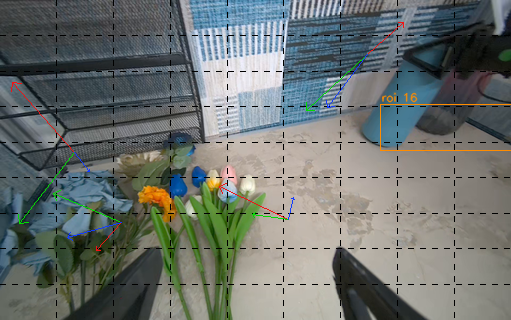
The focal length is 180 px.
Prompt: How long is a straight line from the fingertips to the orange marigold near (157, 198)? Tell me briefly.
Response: roughly 29.1 centimeters

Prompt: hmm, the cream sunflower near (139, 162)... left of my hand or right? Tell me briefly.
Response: Left.

